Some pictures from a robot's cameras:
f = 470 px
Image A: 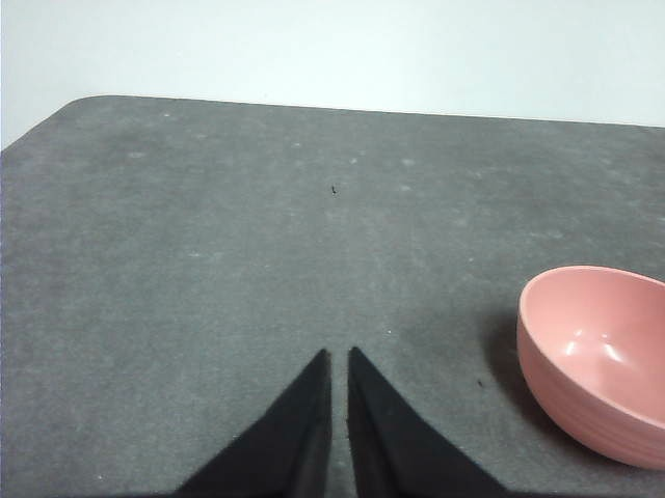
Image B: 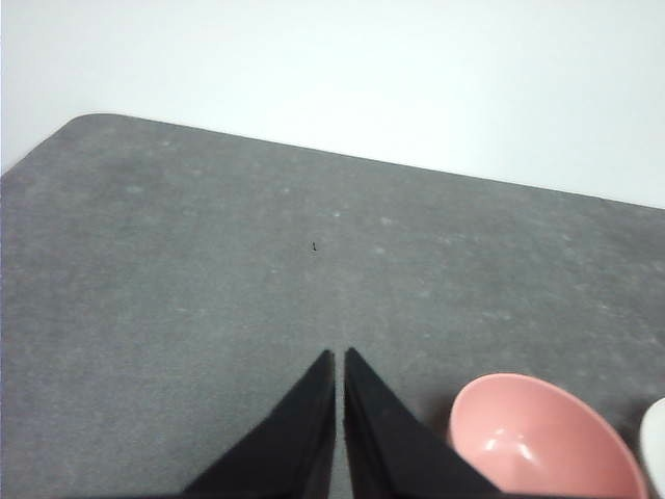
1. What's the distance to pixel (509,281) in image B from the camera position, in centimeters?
Estimated at 55 centimeters.
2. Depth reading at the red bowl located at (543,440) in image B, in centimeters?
About 34 centimeters.
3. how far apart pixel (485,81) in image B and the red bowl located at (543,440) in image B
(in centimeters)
My estimate is 52 centimeters.
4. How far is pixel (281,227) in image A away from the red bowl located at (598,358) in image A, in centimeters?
It's about 25 centimeters.
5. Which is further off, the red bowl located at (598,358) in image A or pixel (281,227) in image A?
My answer is pixel (281,227) in image A.
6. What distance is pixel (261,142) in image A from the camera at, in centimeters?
Depth: 56 centimeters.
